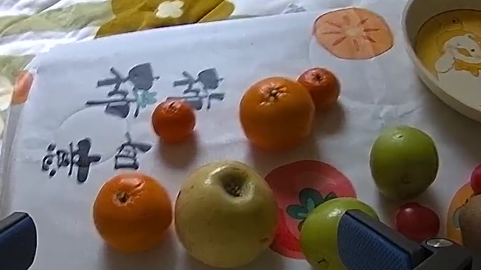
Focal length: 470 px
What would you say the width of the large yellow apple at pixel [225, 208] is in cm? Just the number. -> 6.8
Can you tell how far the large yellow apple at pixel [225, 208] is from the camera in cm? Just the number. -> 29.1
